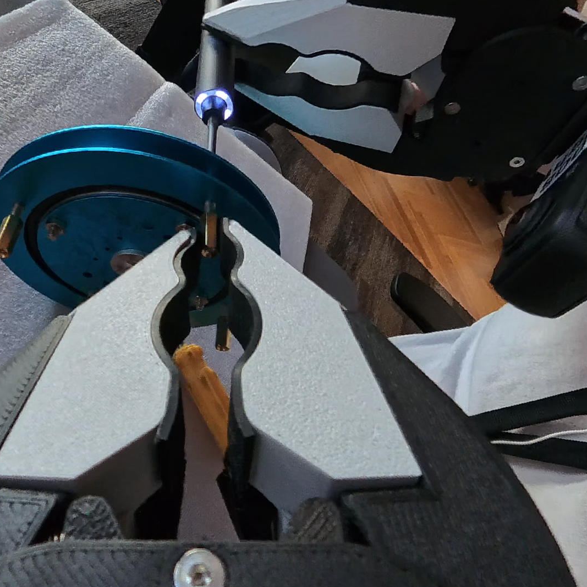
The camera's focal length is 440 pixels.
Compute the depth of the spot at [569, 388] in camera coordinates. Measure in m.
Roughly 0.279 m.

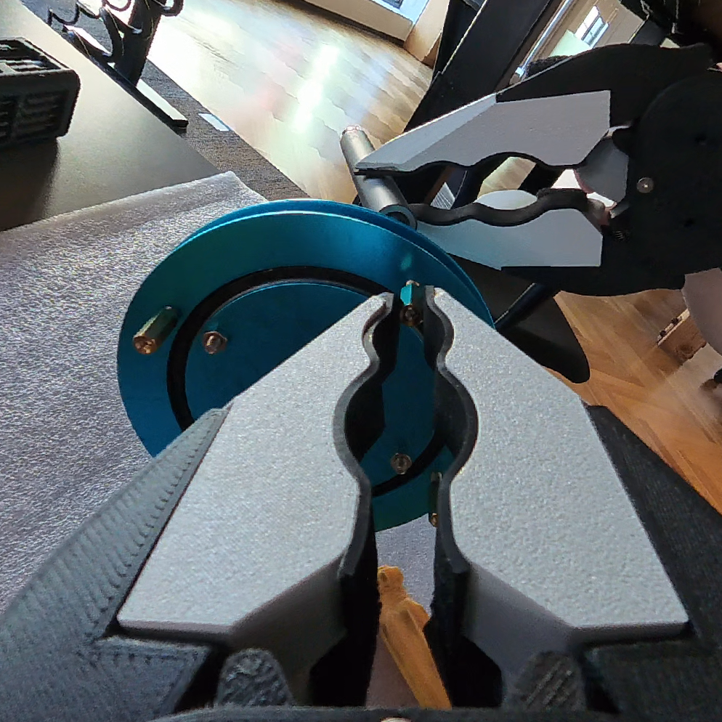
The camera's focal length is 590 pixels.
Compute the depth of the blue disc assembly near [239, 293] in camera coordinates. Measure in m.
Roughly 0.168 m.

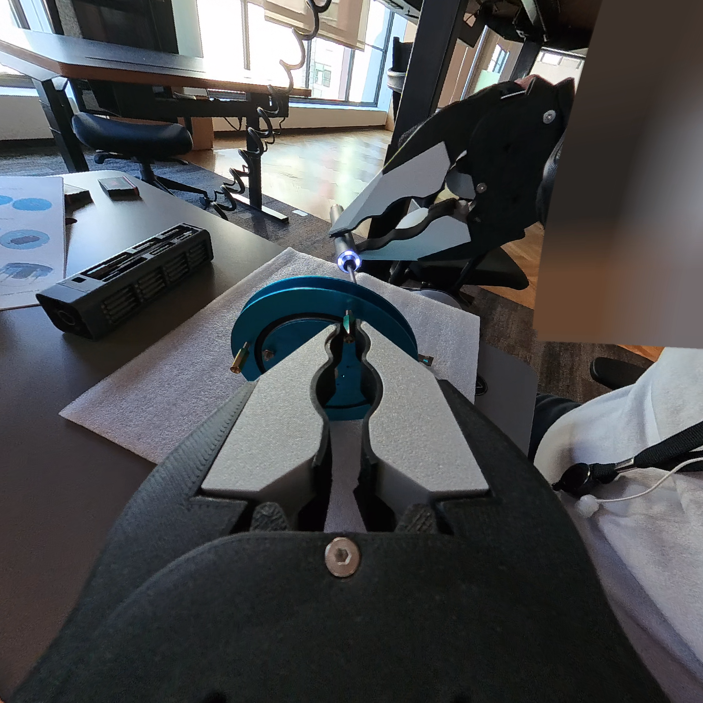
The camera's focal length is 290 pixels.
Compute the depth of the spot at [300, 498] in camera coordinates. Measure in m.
Roughly 0.072 m.

